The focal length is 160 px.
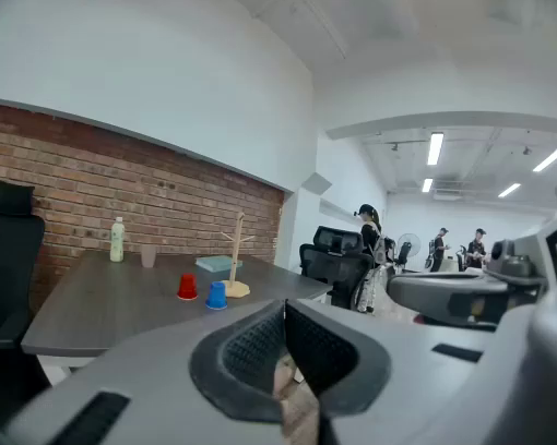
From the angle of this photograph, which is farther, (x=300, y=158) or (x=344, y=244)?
(x=300, y=158)

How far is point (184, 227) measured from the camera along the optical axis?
1039 mm

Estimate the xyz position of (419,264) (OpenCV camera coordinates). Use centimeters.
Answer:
(443.3, 136.8, 415.1)

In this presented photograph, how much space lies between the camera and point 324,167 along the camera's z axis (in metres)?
1.606

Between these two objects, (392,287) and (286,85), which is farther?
(286,85)

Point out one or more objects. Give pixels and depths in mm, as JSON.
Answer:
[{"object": "red cup", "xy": [185, 287], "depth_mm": 521}]

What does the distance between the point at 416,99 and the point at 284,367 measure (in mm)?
2548

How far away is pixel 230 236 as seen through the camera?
1.319 metres

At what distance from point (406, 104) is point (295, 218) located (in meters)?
1.518

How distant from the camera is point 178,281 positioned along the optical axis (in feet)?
2.080

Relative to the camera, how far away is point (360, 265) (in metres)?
1.034

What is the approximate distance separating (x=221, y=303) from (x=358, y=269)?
3.030 ft

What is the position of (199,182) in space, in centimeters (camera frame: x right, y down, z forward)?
(-56.3, -28.0, 108.5)

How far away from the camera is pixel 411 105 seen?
3.309ft

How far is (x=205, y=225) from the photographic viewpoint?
1154mm

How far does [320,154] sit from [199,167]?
44.37 inches

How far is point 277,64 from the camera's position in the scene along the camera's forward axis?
1274 mm

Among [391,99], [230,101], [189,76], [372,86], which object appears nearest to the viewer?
[189,76]
